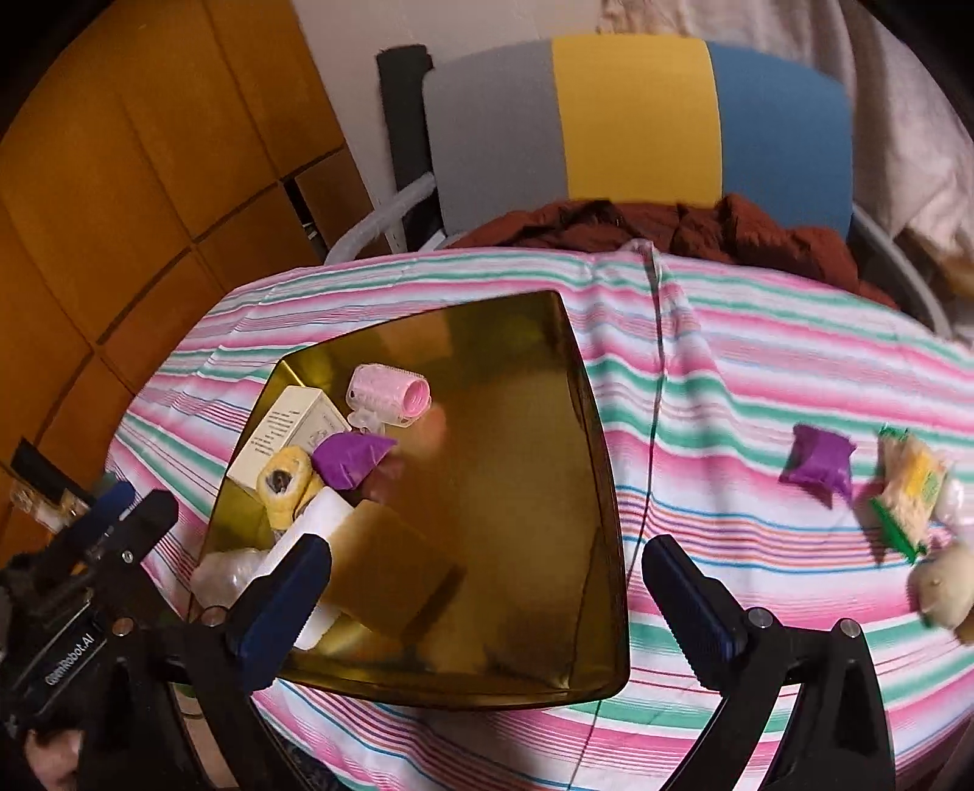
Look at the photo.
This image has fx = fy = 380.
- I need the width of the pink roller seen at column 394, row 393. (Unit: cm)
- 4.5cm
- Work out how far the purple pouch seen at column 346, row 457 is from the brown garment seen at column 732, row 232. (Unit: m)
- 0.688m
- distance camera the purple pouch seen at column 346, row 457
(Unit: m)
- 0.251m
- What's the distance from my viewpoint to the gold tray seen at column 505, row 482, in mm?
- 247mm
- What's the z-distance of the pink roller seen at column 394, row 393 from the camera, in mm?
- 279mm
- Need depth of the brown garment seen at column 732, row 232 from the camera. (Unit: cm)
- 48.8cm
